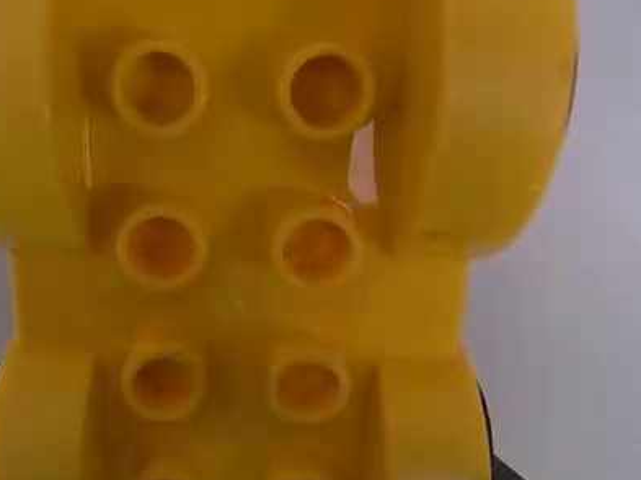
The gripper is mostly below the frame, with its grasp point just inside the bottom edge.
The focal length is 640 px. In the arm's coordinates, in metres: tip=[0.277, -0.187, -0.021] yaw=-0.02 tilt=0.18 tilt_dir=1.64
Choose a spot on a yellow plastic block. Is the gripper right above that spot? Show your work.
Yellow plastic block: at (235, 430)
Going straight down, the gripper lands at: (232, 472)
Offset right in the picture ≈ 0.001 m
Offset up in the picture ≈ 0.017 m
Picture right, in the arm's axes = (cos(yaw), sin(yaw)) = (cos(-0.02), sin(-0.02)) = (1.000, -0.020)
Picture up, in the arm's axes = (-sin(yaw), cos(yaw)) = (0.020, 1.000)
Move = offset right × picture right + offset up × picture up = 0.001 × (1.000, -0.020) + 0.017 × (0.020, 1.000) = (0.001, 0.017) m
Goal = tip + move = (0.277, -0.187) + (0.001, 0.017) = (0.278, -0.170) m
Distance to move = √(0.001² + 0.017²) = 0.017 m
Lined up (within 0.02 m)? 0.017 < 0.02, so yes
